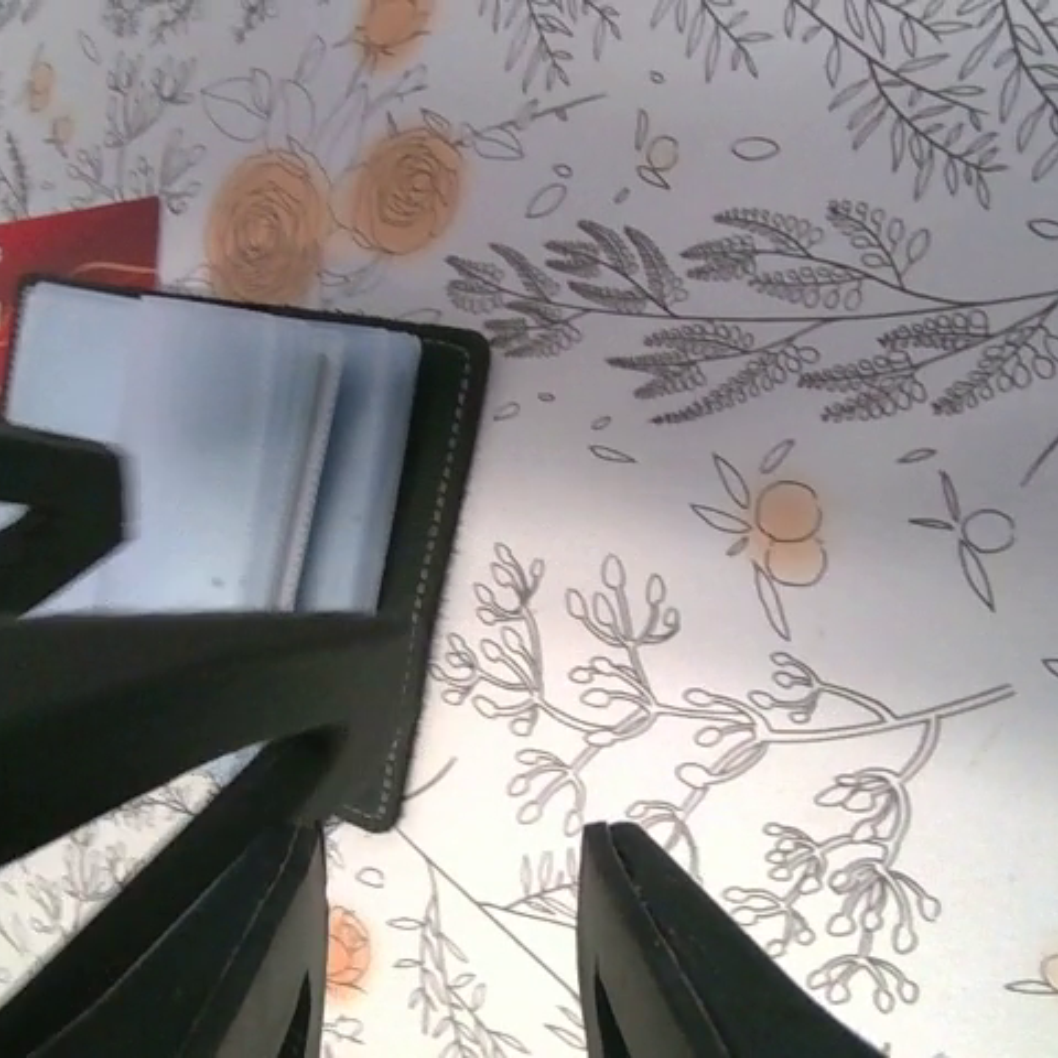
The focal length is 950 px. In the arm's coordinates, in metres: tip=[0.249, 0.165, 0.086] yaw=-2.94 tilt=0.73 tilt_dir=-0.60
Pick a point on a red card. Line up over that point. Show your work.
Red card: at (93, 243)
Going straight down, the gripper lands at: (719, 756)
Error right in the image ≈ -0.165 m
Error up in the image ≈ 0.123 m
Image right, in the arm's axes = (cos(yaw), sin(yaw)) = (cos(-2.94), sin(-2.94)) = (-0.980, -0.200)
Image up, in the arm's axes = (-sin(yaw), cos(yaw)) = (0.200, -0.980)
Move = error right × image right + error up × image up = -0.165 × (-0.980, -0.200) + 0.123 × (0.200, -0.980) = (0.186, -0.088) m
Goal = tip + move = (0.249, 0.165) + (0.186, -0.088) = (0.435, 0.077) m
Length of the move = √(0.186² + (-0.088)²) = 0.206 m
Lined up already (within 0.02 m)? 0.206 ≥ 0.02, so no
